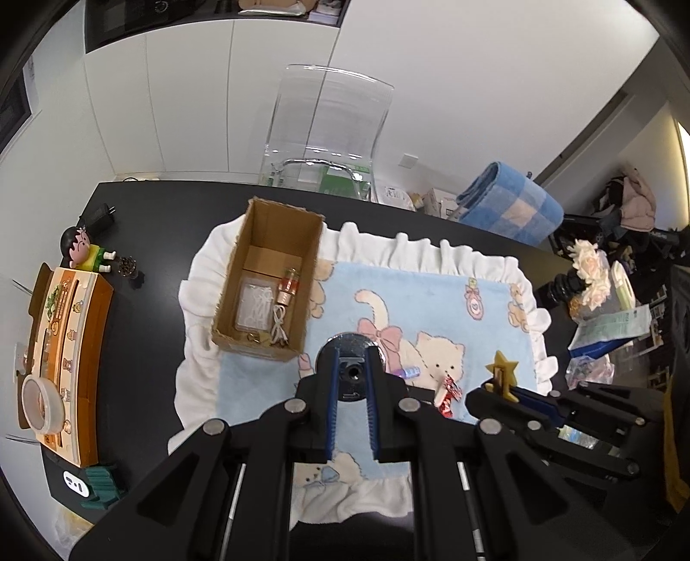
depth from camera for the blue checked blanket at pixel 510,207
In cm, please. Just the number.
82
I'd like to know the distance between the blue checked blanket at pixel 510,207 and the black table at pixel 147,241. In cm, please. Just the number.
109
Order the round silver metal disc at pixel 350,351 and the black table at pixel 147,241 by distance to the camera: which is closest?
round silver metal disc
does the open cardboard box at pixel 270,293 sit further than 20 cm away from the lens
Yes.
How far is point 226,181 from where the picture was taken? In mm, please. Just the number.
1381
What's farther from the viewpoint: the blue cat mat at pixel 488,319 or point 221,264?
blue cat mat at pixel 488,319
